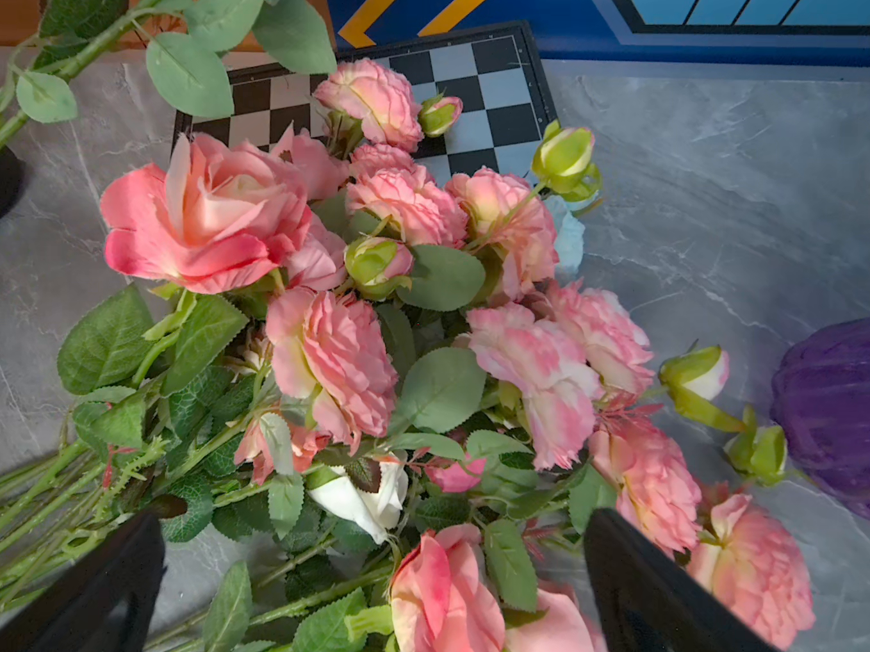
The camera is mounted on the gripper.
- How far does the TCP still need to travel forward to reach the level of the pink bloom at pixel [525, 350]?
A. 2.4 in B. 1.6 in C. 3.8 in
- C
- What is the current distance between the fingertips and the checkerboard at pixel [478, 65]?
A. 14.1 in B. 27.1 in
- A
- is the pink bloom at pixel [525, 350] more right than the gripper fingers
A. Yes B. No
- A
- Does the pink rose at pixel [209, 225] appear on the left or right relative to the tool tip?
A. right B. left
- B
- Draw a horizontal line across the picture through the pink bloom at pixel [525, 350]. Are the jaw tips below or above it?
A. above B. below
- B
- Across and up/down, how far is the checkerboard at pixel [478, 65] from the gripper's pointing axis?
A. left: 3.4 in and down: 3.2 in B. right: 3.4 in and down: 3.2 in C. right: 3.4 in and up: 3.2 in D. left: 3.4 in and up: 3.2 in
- C
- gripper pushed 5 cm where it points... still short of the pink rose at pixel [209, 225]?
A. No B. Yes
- B
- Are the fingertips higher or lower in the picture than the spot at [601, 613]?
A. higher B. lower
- A
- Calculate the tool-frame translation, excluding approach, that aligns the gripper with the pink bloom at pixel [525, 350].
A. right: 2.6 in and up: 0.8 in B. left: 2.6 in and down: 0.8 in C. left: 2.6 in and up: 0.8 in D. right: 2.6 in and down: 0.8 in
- D
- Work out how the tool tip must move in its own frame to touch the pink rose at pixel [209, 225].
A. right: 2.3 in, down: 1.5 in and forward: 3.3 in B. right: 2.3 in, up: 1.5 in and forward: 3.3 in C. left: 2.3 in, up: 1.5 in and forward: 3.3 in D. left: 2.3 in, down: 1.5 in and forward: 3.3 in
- C
